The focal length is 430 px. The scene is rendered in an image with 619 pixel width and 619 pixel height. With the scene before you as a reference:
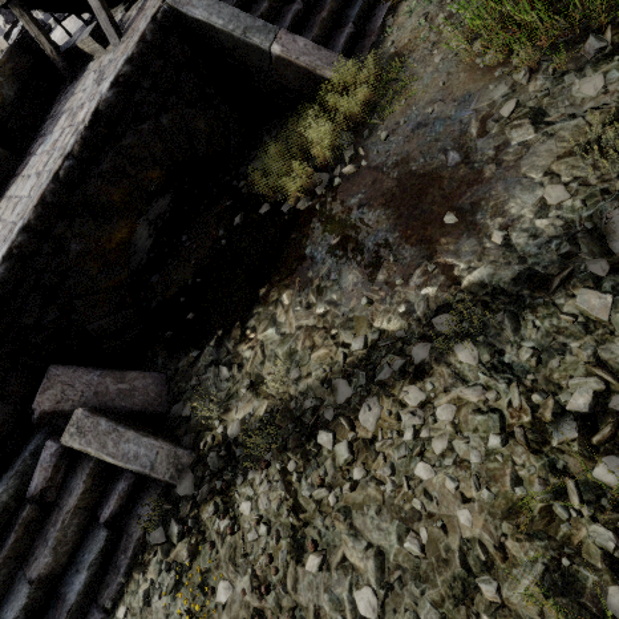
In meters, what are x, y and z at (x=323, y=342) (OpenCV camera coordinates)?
(0.13, 0.26, 3.46)

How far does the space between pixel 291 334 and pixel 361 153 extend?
1898 millimetres

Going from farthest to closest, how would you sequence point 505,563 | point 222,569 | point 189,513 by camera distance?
1. point 189,513
2. point 222,569
3. point 505,563

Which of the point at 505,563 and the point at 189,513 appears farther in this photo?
the point at 189,513

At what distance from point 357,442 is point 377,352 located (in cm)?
64

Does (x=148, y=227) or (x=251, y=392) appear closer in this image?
(x=251, y=392)

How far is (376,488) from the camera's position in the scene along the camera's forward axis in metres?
2.69

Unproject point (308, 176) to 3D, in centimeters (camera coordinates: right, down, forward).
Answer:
(2, -139, 438)

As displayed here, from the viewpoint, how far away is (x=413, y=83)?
4017mm

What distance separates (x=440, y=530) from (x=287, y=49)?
4.72 meters

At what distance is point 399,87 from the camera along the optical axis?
4140 millimetres

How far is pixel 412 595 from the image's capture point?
231cm

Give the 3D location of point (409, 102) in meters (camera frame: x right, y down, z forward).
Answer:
(0.98, -1.99, 3.94)

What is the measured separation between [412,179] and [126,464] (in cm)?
348

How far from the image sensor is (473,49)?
12.0ft

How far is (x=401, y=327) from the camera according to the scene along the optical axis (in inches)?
119

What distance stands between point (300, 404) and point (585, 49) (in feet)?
11.2

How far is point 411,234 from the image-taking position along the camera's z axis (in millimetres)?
3301

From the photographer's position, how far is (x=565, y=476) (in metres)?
2.04

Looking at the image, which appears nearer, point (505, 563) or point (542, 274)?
point (505, 563)

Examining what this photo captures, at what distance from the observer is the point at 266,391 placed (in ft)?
12.0

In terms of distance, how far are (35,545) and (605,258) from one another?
5.02 meters

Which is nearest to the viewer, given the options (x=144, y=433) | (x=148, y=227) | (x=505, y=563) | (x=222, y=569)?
(x=505, y=563)
